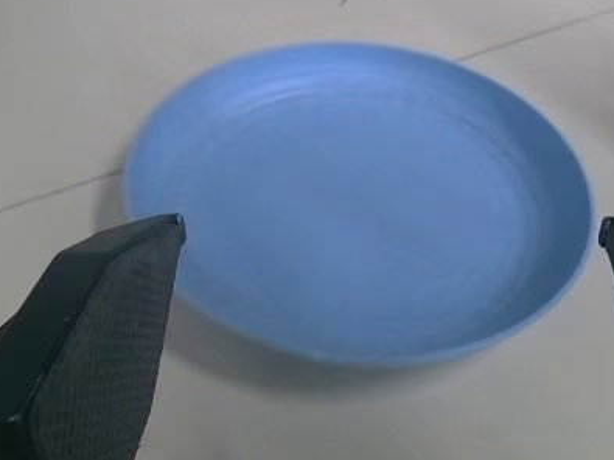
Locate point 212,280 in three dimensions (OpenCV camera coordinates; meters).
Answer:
(-0.035, 0.018, 0.231)

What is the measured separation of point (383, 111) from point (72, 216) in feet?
0.511

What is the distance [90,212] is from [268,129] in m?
0.089

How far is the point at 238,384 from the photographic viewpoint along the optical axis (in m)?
0.207

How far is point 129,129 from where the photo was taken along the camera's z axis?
299mm

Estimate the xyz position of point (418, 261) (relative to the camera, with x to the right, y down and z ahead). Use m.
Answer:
(0.045, 0.012, 0.246)

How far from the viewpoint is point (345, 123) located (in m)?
0.302

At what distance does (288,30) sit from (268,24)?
0.57 inches

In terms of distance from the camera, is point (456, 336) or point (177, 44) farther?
point (177, 44)

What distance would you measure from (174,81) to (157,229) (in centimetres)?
25.1

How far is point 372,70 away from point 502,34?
121 millimetres

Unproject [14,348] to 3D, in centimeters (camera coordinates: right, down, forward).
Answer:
(-3.0, 1.2, 6.5)

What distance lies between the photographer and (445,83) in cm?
31.1

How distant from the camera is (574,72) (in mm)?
360

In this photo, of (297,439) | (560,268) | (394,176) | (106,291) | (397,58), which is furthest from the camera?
(397,58)

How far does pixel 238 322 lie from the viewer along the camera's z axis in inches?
7.82

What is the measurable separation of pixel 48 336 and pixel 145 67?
11.68 inches

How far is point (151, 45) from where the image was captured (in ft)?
1.165

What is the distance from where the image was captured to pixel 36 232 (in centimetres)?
25.5

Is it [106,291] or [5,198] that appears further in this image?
[5,198]

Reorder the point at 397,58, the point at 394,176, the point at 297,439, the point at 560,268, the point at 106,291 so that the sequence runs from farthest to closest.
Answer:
the point at 397,58 → the point at 394,176 → the point at 560,268 → the point at 297,439 → the point at 106,291

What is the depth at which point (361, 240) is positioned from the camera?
0.826 feet

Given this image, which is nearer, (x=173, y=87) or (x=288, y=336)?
(x=288, y=336)
